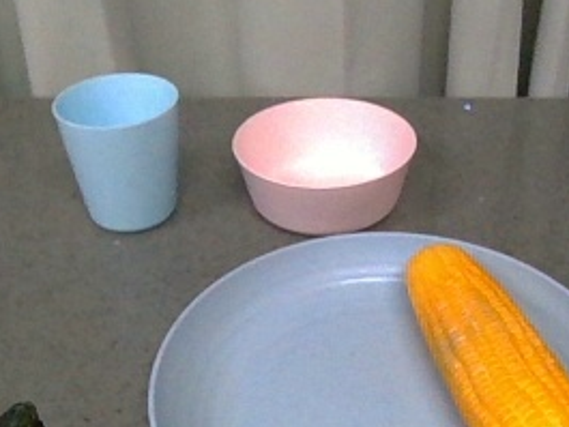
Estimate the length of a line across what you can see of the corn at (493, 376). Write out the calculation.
Physical span ≈ 4.9 cm
Endpoints: (455, 402), (545, 343)
Apparent span = √((545 − 455)² + (402 − 343)²) = 108 px
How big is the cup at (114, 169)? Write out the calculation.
Physical span ≈ 10.2 cm
Endpoints: (114, 74), (114, 230)
Apparent span = 230 − 74 = 156 px
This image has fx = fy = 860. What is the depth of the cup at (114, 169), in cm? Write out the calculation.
Distance = focal length × physical span / apparent span = 860 × 10.2 / 156 = 56.2 cm
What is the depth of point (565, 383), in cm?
36.8
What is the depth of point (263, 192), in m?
0.537
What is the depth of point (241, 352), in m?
0.439
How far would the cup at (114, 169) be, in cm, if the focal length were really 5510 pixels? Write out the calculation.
Distance = focal length × physical span / apparent span = 5510 × 10.2 / 156 = 360.3 cm
